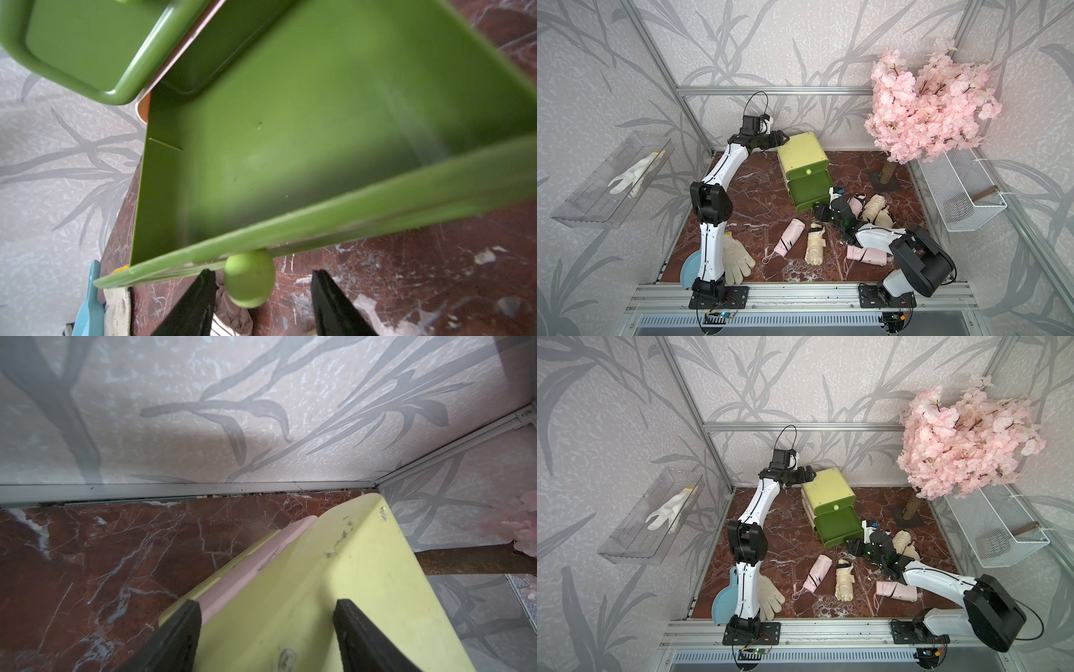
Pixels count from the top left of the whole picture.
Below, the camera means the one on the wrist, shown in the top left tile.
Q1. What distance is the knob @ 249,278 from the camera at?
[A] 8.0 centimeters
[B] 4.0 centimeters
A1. [A] 8.0 centimeters

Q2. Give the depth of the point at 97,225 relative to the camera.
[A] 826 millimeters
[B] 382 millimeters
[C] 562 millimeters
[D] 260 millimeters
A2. [C] 562 millimeters

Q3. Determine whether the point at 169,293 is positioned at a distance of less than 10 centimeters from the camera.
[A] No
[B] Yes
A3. [A] No

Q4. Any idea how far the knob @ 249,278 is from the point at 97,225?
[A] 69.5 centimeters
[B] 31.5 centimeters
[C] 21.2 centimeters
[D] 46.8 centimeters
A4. [A] 69.5 centimeters

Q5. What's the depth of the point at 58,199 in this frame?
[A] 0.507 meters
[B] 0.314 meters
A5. [A] 0.507 meters

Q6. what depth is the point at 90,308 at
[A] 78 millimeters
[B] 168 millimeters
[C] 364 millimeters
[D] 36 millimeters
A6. [C] 364 millimeters

